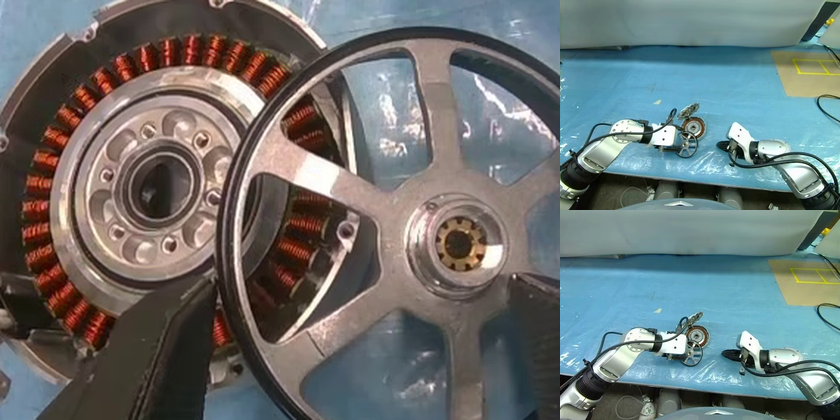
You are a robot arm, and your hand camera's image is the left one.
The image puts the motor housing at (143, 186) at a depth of 13.8 cm.
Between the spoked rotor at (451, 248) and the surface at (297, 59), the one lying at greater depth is the surface at (297, 59).
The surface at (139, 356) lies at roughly 7.5 cm from the camera.
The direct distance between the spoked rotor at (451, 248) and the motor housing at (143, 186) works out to 7.3 cm.
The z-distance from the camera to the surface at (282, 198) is 12.2 cm.
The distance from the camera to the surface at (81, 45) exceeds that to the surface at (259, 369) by 4.2 cm.
